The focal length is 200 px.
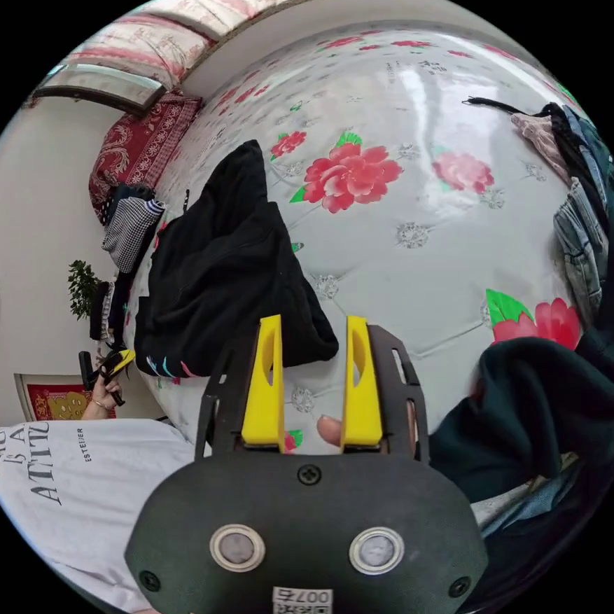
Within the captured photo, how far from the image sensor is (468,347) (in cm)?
13.3

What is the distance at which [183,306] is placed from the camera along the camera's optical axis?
26.2 cm

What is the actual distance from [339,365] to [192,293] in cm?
21.9

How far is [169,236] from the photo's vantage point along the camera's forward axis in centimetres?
35.0

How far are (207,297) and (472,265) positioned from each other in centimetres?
30.1

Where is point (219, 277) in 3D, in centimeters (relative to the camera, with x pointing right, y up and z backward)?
(-11.2, 3.9, -23.7)

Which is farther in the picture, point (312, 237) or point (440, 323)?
point (312, 237)

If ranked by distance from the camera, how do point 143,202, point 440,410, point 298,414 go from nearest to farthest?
point 440,410 < point 298,414 < point 143,202

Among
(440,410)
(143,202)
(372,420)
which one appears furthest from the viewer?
(143,202)

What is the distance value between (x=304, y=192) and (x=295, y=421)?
0.958 ft

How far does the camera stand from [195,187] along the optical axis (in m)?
0.465

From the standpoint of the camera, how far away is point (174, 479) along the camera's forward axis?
0.113 ft

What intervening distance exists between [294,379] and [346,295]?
0.107m

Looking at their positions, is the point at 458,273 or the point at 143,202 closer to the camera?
the point at 458,273

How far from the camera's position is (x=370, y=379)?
7.5 cm

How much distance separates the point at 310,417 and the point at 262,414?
6.07 inches

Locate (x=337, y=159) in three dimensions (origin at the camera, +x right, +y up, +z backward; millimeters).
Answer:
(44, 203, -228)

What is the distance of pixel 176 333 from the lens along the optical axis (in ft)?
0.942

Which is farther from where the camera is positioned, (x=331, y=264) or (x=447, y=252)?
(x=331, y=264)

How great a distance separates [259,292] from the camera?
0.222 m

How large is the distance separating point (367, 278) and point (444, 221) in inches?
3.93

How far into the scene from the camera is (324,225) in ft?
0.727

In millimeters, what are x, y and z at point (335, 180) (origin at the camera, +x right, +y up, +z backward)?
(37, 162, -224)
